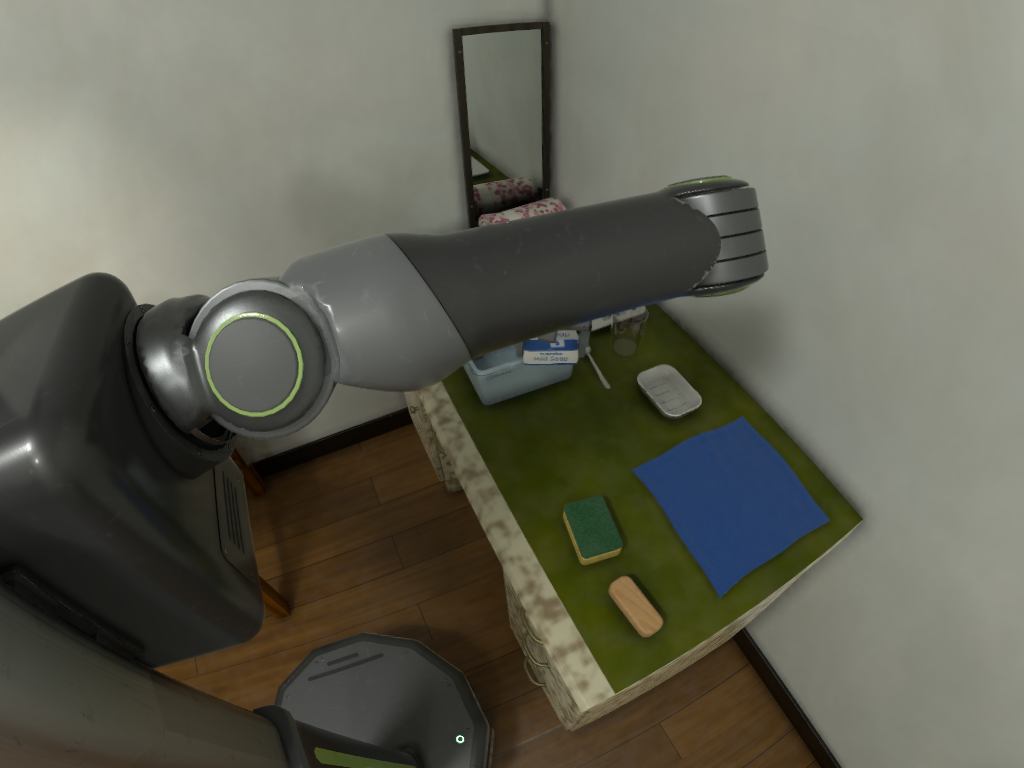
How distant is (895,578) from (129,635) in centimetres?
106.0

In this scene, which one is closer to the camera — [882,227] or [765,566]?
[882,227]

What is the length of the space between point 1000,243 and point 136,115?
154.7 cm

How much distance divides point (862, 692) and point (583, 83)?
5.110 ft

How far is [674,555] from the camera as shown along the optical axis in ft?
2.390

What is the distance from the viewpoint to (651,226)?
336mm

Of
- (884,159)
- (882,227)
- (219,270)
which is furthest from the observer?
(219,270)

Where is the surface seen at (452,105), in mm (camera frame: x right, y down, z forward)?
(-152, -710, 1166)

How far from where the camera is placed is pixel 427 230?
54.61 inches

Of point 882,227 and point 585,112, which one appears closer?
point 882,227

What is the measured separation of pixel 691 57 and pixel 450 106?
643 millimetres

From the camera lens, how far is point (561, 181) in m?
1.374

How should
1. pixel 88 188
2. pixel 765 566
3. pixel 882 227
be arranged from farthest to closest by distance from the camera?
1. pixel 88 188
2. pixel 765 566
3. pixel 882 227

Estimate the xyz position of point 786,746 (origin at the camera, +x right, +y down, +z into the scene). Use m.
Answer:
(0.752, 0.993, 1.011)

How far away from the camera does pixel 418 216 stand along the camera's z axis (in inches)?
52.94

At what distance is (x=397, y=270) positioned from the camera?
28.5 cm

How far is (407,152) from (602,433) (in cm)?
86.2

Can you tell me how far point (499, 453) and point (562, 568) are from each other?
0.238 metres

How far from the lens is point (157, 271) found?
107.9cm

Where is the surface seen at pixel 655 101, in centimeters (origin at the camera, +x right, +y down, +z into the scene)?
(28.9, -56.9, 89.5)

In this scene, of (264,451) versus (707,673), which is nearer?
(707,673)

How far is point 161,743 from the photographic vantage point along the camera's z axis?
0.708 feet

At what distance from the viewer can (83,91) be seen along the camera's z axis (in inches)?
27.84
